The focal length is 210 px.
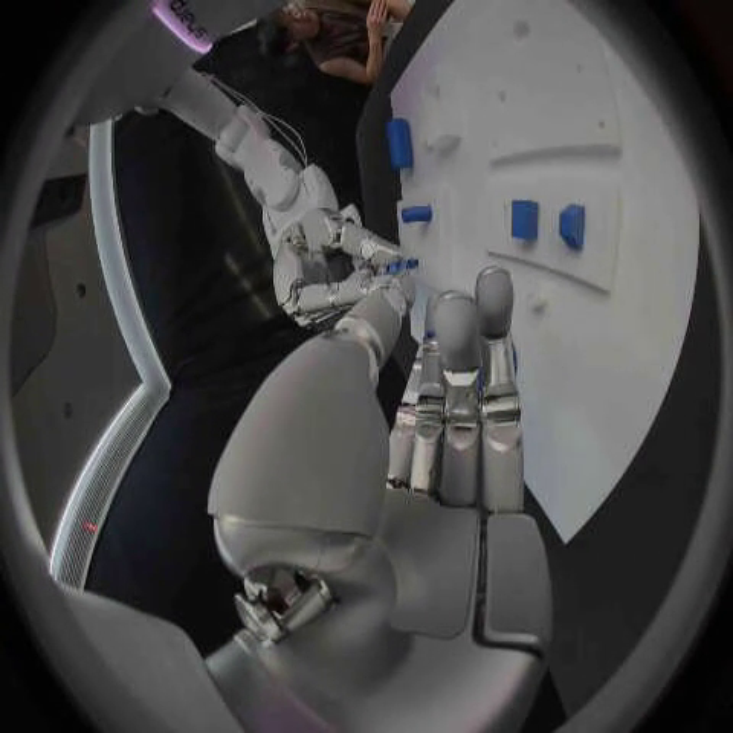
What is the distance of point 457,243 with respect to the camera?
8.26 inches

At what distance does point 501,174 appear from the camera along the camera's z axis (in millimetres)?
122

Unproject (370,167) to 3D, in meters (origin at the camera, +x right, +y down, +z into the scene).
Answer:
(0.009, -0.448, 0.477)

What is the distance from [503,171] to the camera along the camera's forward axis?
4.69 inches

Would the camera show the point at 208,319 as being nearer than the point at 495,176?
No

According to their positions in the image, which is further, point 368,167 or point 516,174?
point 368,167

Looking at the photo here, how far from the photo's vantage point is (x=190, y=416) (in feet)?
3.716

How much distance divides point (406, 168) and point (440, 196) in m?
0.121

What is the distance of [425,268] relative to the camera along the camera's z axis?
288mm

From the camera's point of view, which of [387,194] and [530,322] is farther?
[387,194]

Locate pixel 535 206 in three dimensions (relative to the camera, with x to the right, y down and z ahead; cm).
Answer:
(11.2, -8.6, 9.5)

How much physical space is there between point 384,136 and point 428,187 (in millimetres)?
233

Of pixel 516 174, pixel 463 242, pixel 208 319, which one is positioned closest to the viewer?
pixel 516 174

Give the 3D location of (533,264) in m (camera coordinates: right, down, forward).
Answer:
(0.126, -0.062, 0.120)

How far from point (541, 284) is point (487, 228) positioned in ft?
0.222

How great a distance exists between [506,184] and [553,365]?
4.71 inches

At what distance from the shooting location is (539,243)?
104 millimetres

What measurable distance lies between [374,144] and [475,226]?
413mm

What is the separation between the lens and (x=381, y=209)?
18.91 inches

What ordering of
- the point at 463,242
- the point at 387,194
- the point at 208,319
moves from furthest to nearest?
1. the point at 208,319
2. the point at 387,194
3. the point at 463,242

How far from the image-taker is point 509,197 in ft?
0.385

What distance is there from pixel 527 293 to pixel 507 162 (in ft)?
0.287

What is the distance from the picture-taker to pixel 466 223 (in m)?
0.186
